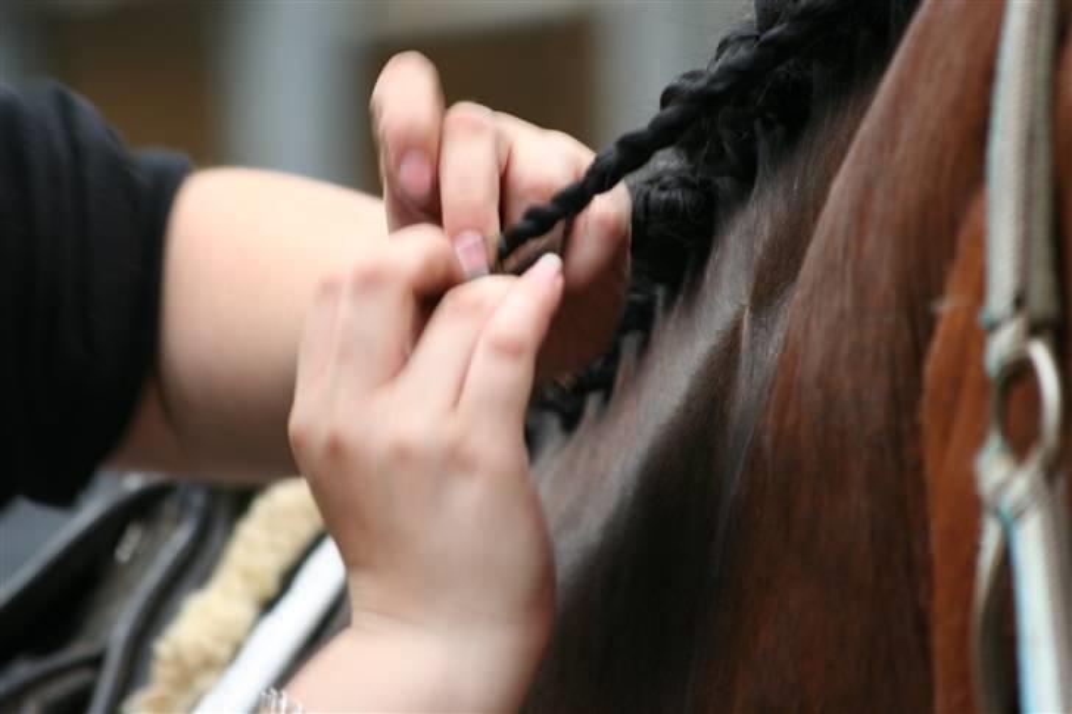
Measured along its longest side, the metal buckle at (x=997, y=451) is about 0.055 metres.
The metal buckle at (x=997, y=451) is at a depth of 0.694 metres.
